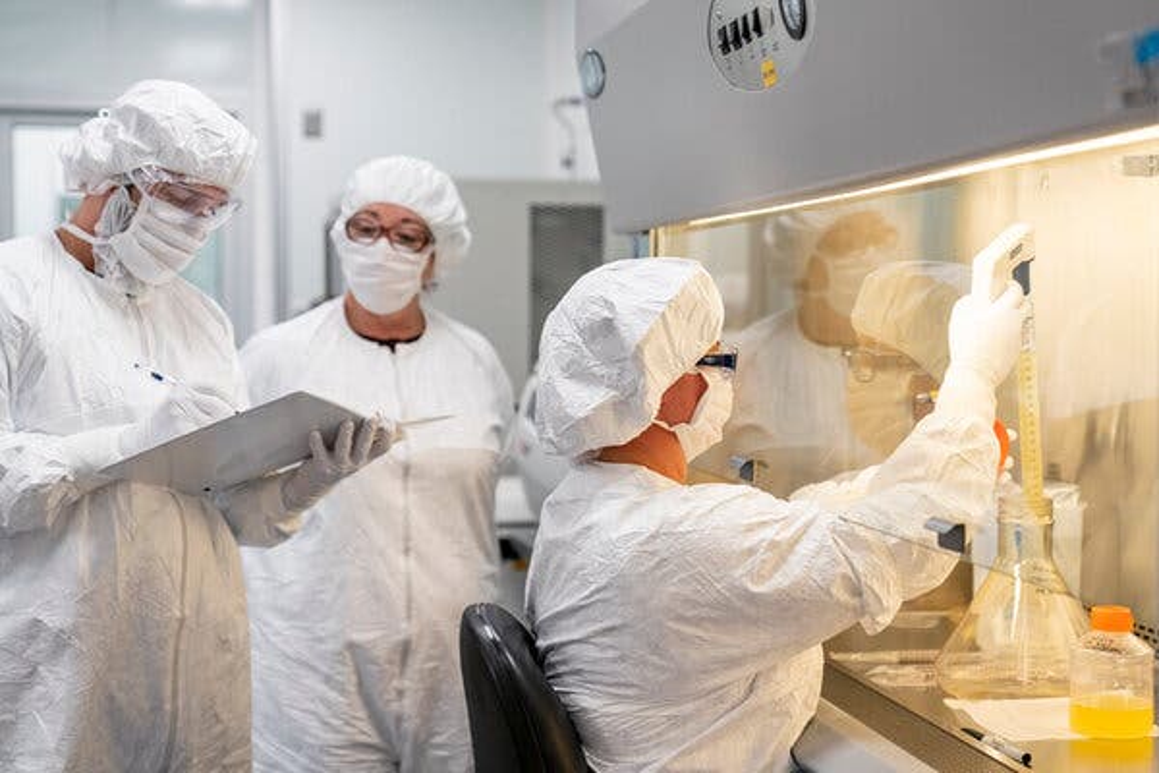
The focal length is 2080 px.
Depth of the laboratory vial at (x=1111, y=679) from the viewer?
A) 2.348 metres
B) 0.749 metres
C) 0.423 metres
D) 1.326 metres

A

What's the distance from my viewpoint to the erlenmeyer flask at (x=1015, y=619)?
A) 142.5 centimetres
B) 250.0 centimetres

B

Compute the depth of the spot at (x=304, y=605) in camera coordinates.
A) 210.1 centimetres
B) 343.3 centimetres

B

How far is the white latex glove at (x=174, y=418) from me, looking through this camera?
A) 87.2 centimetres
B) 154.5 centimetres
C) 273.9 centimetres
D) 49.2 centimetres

C

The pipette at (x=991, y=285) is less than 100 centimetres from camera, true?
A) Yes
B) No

B

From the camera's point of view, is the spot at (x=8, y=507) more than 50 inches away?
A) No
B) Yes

B

